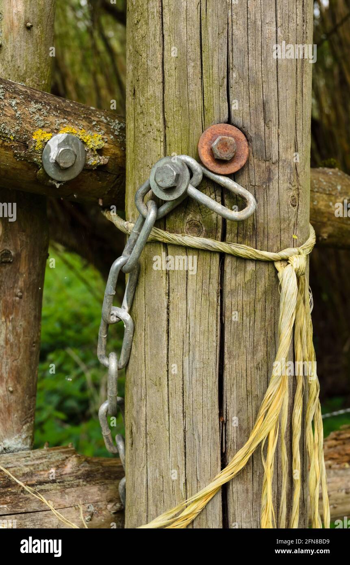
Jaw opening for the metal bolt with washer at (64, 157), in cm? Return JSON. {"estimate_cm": 4.4}
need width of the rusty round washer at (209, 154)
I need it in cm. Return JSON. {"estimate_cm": 4.4}
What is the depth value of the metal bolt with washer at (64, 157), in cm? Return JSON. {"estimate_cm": 71.4}
